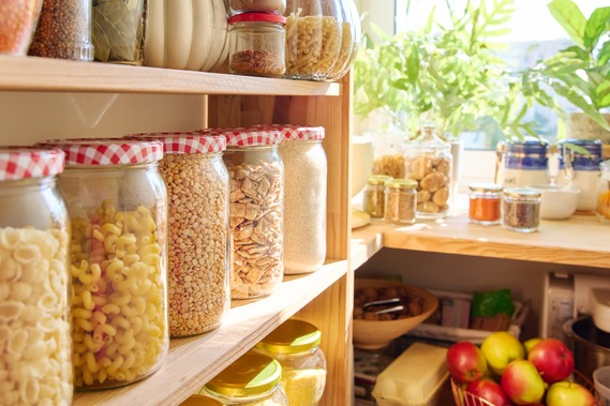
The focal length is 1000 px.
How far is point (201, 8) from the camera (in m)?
0.91
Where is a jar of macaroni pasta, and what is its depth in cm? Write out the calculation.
Location: (116, 257)
Endpoints: (112, 139), (120, 384)
Size in the image = sqrt((120 - 112)^2 + (384 - 139)^2) = 245 px
True size: about 19.1 cm
Distance = focal length * true size / size in the image = 1000 * 19.1 / 245 = 78.0 cm
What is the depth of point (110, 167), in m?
0.79
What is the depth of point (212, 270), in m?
0.91
